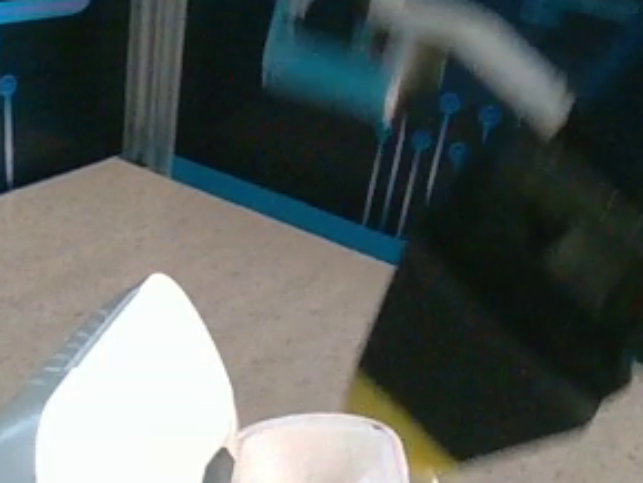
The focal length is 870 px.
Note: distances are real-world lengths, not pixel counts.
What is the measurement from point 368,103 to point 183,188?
2.070 feet

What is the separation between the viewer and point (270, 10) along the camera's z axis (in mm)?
812

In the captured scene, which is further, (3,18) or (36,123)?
(36,123)

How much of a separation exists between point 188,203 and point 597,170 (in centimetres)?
62.8

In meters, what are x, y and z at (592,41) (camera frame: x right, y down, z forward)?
(0.208, -0.152, 0.676)

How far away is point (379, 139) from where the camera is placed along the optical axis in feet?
2.604

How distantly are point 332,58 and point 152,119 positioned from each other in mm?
707

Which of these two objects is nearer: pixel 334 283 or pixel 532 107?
pixel 532 107

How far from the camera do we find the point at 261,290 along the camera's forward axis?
66.7 cm

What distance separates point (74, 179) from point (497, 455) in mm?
667

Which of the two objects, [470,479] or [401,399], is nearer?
[401,399]

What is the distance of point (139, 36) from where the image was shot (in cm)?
85.6

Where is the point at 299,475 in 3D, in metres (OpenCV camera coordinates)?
(-0.003, 0.027, 0.098)

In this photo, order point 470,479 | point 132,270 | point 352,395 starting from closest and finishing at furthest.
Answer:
1. point 352,395
2. point 470,479
3. point 132,270

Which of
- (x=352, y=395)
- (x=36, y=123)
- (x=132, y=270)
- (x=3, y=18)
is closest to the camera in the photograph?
(x=352, y=395)

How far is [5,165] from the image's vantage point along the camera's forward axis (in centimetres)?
77.5

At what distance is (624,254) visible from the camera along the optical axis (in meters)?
0.173

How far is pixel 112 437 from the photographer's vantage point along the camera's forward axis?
0.064 meters

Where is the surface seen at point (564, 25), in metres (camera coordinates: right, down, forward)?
(0.187, -0.166, 0.683)

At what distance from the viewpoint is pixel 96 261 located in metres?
0.667

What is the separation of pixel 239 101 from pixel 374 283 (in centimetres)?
26.1

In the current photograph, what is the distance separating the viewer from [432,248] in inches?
7.73

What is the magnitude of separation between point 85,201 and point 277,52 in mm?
587
